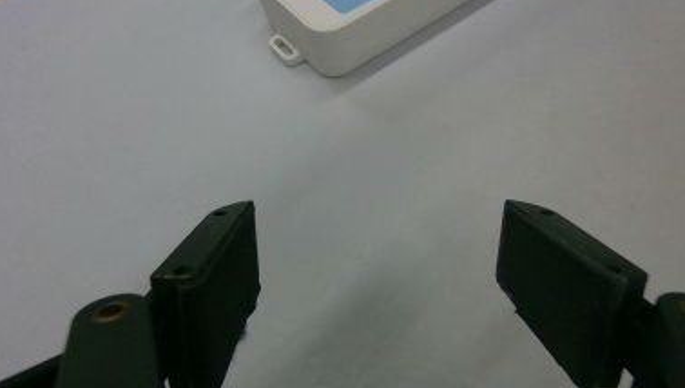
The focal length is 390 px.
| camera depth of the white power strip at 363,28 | 7.0 inches |
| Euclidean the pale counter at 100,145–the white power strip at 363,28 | 5.5 inches |
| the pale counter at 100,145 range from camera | 7.7 inches |
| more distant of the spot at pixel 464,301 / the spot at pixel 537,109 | The spot at pixel 537,109 |
